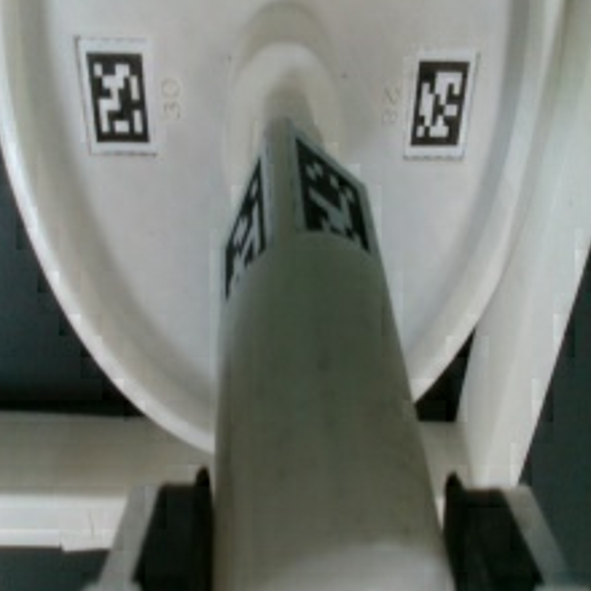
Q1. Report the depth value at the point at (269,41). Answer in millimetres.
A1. 149 millimetres

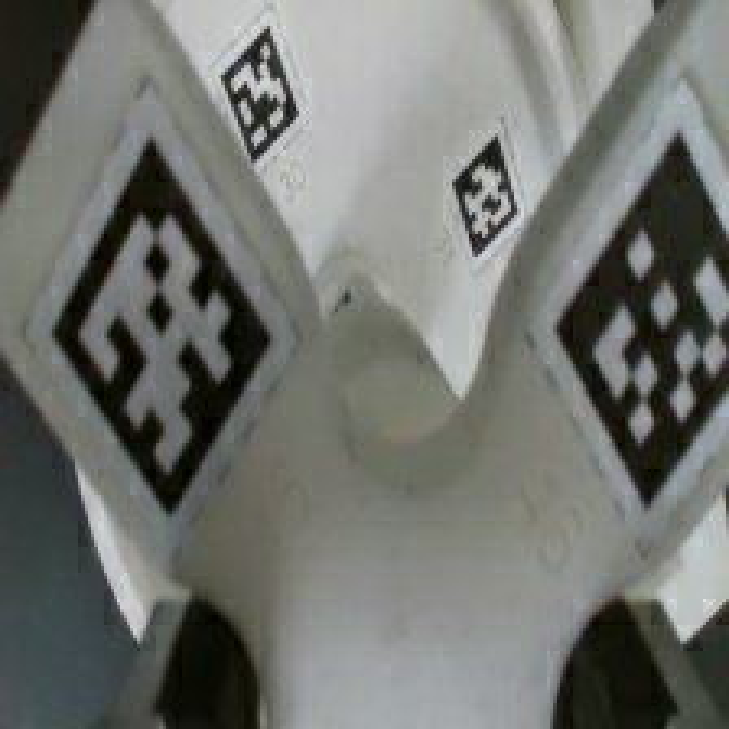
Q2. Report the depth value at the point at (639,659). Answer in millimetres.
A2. 71 millimetres

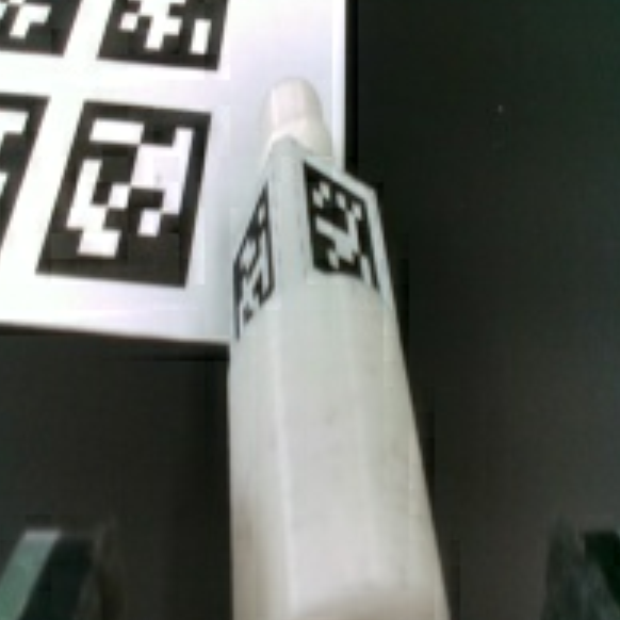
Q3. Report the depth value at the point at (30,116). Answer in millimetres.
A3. 184 millimetres

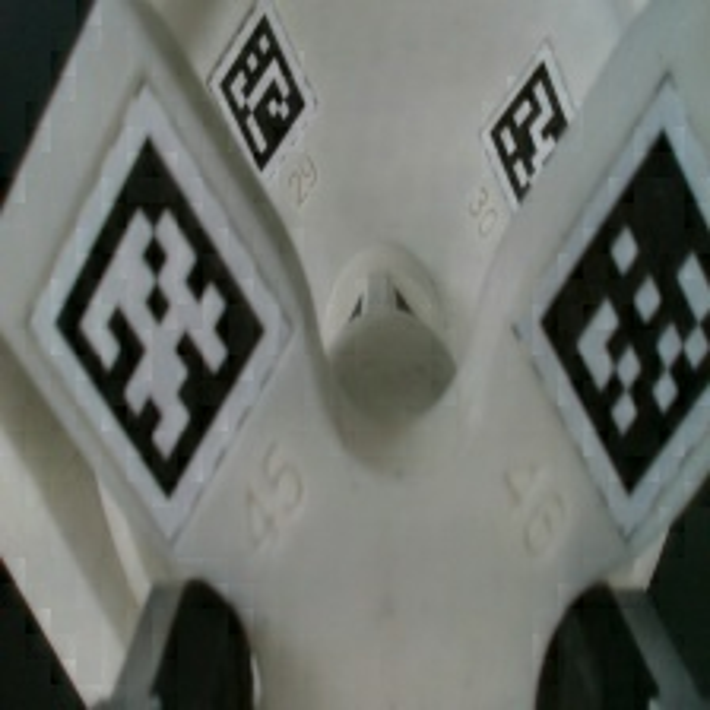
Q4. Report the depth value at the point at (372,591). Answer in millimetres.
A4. 72 millimetres

